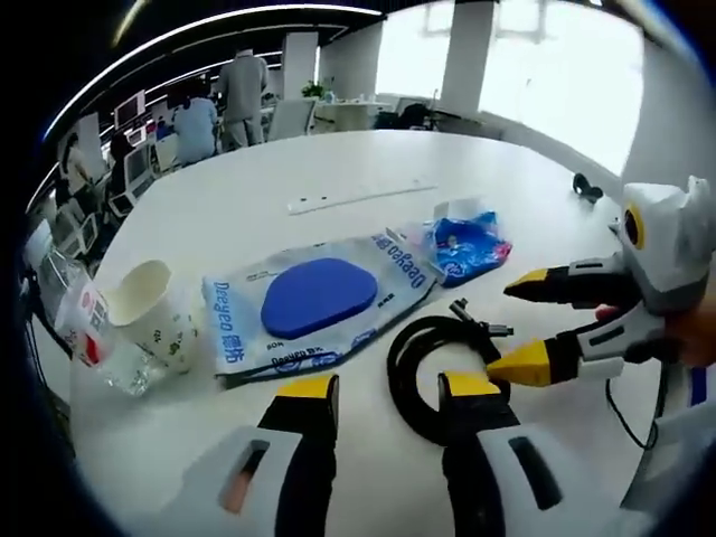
Compute the depth of the big white round table near (337, 168) in camera coordinates. [cm] Answer in JSON. Answer: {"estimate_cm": 48.1}
what is distance of the thin white strip near (358, 197) to the camera
[cm] Answer in JSON. Answer: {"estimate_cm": 38.0}
how far away is the big white round table near (337, 168) from the thin white strip near (358, 197)
[cm] Answer in JSON. Answer: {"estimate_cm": 15.8}
